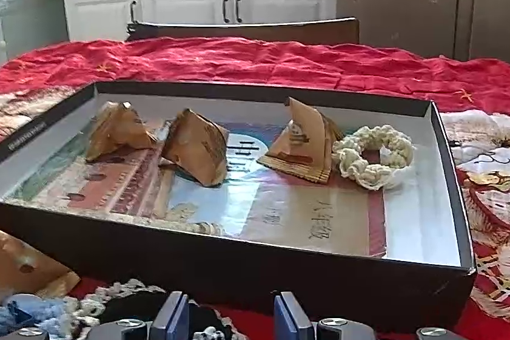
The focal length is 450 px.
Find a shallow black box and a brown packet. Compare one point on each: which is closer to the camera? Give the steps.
Shallow black box: at (418, 288), depth: about 17.9 cm
Brown packet: at (301, 150), depth: about 31.1 cm
Comparison: 17.9 < 31.1
Answer: shallow black box
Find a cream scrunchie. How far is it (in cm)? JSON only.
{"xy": [385, 137], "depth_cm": 32.2}
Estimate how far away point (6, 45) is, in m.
1.899
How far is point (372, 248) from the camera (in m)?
0.243
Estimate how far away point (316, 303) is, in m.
0.199
